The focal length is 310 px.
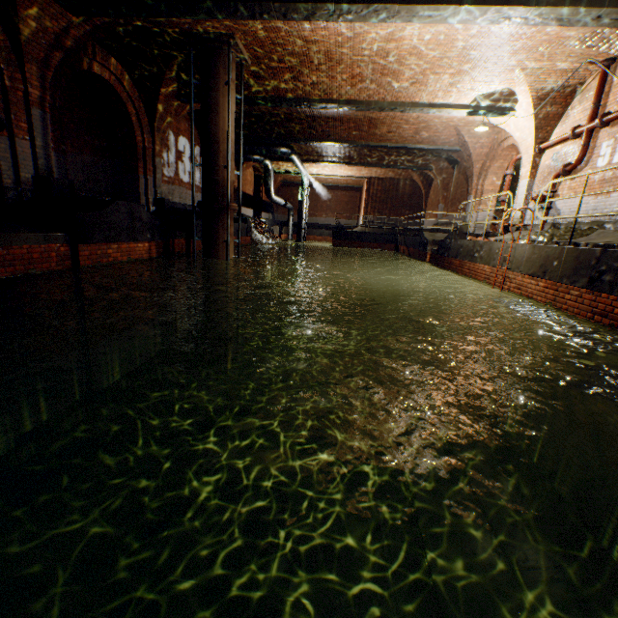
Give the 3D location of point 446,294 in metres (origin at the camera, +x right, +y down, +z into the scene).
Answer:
(5.39, -0.59, 12.11)

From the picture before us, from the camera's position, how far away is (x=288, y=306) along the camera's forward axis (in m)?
20.6

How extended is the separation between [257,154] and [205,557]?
19345 millimetres

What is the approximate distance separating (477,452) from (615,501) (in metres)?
2.74

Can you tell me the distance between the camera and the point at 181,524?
5.49 metres

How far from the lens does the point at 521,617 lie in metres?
4.20

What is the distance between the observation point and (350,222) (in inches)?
1404

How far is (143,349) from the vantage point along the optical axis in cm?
912

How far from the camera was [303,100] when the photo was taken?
11031 millimetres

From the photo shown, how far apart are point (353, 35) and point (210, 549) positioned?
37.6 feet

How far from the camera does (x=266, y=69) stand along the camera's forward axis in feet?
31.9

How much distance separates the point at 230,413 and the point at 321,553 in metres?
4.33

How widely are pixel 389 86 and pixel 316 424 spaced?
1074cm

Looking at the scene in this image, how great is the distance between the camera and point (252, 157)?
1875 centimetres

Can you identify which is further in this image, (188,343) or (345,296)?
(345,296)

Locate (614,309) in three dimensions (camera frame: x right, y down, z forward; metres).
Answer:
(4.72, 0.01, 4.77)

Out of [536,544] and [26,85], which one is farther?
[26,85]

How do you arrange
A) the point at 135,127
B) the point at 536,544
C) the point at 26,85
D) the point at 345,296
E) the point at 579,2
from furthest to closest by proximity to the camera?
the point at 345,296
the point at 135,127
the point at 26,85
the point at 579,2
the point at 536,544

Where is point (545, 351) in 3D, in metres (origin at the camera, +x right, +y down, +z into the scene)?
(4.75, 0.87, 6.22)

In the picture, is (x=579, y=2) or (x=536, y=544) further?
(x=579, y=2)

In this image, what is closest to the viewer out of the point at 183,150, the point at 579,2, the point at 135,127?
the point at 579,2

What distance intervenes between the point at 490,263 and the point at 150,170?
12.4m

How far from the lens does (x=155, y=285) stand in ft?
31.0
